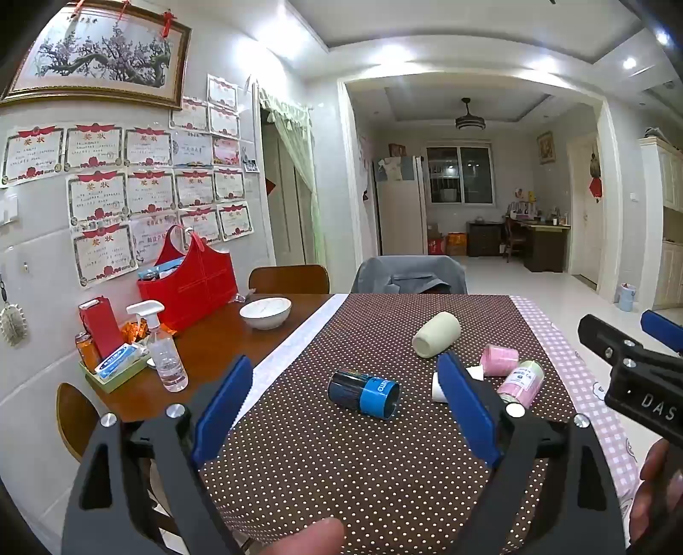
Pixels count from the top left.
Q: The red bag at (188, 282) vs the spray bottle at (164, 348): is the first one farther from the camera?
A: yes
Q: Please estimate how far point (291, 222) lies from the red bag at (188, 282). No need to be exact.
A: Approximately 180 cm.
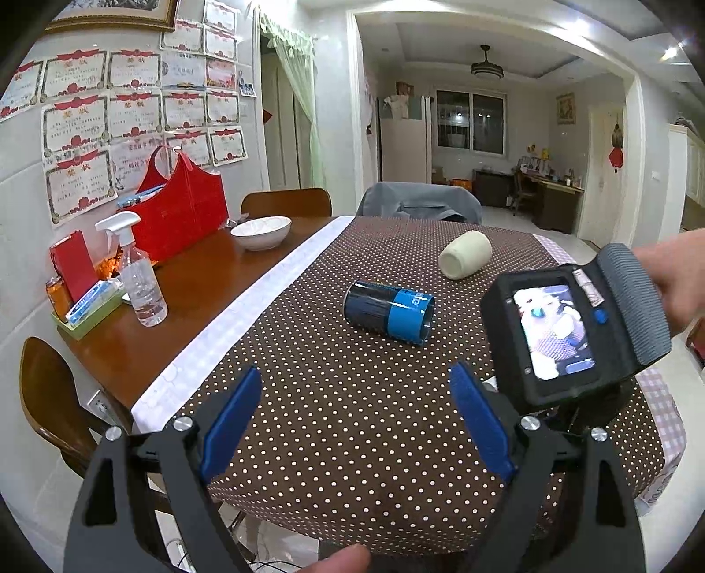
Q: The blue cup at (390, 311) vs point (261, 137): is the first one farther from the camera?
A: no
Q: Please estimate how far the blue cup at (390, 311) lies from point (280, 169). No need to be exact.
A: Approximately 235 cm.
